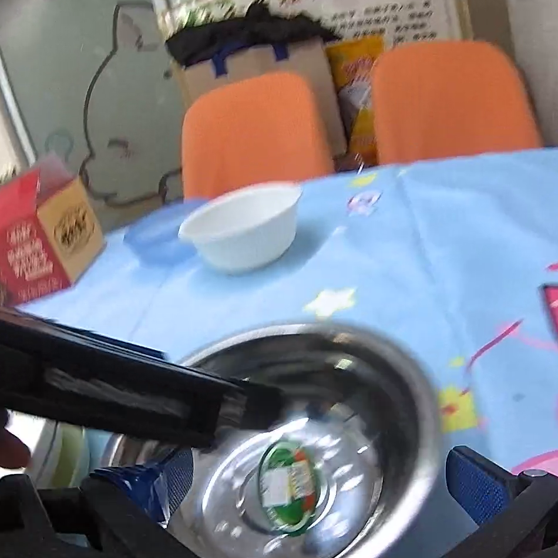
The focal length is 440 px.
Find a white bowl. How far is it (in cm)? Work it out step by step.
Position in the image: (244, 234)
Opposite edges: (195, 247), (295, 211)
Apparent size = sqrt((295 - 195)^2 + (247 - 211)^2) = 106 px
Physical size ≈ 9.0 cm
Depth = focal length * physical size / apparent size = 440 * 9.0 / 106 = 37.4 cm
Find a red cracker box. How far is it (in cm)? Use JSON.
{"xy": [25, 241], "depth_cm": 43.9}
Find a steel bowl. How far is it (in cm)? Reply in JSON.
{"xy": [361, 406], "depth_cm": 17.3}
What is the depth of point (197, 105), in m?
0.910
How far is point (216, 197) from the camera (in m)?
0.980
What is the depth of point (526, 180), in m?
0.418
